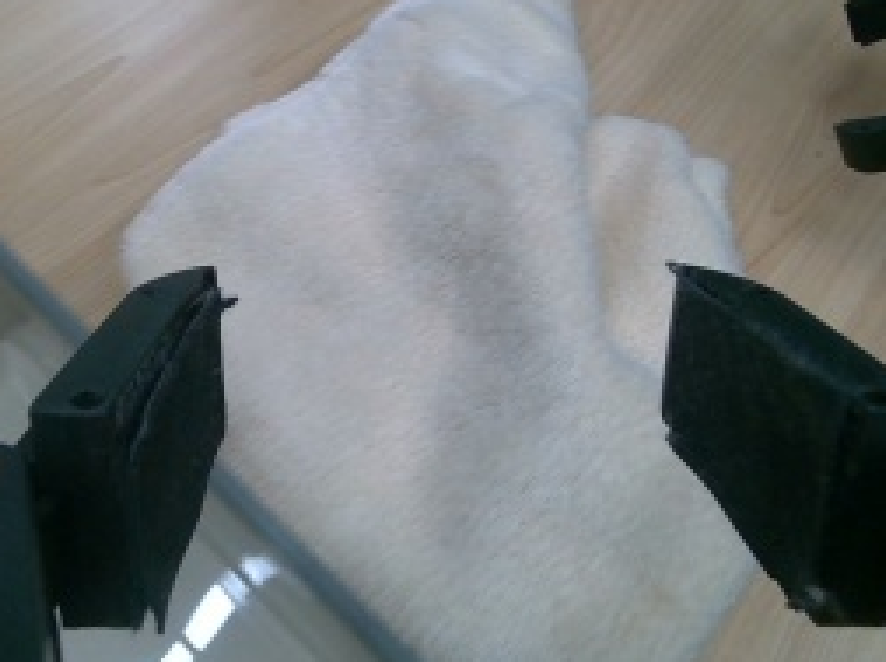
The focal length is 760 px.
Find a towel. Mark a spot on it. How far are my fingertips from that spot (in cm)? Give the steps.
Where the fingertips would meet: pixel (432, 327), depth ≈ 11.4 cm
Towel: pixel (450, 383), depth ≈ 27.4 cm
Forward = object depth − fingertip depth = 27.4 − 11.4 = 16.0 cm
Right of the fingertips ≈ 2.0 cm
Down from the fingertips ≈ 3.1 cm
Straight-line distance = √(forward² + right² + down²) = √(16.0² + 2.0² + 3.1²) = 16.4 cm
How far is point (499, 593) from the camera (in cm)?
23.7
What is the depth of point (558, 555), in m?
0.243
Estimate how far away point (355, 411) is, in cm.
26.8
